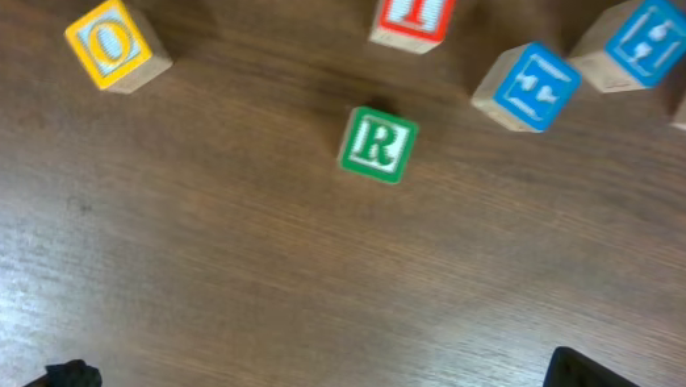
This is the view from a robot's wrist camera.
[request] Which edge of the image, right or left, should be trimmed inward to remove the blue block @ 657,34 while keeping the cube @ 528,86?
[reply] right
[request] Swiping the blue block @ 657,34 toward the gripper: left or right, from the camera's view?
[reply] left
[request] If this photo were rotated a quarter turn clockwise, which part would the cube @ 528,86 end up in, bottom or top?
[reply] bottom
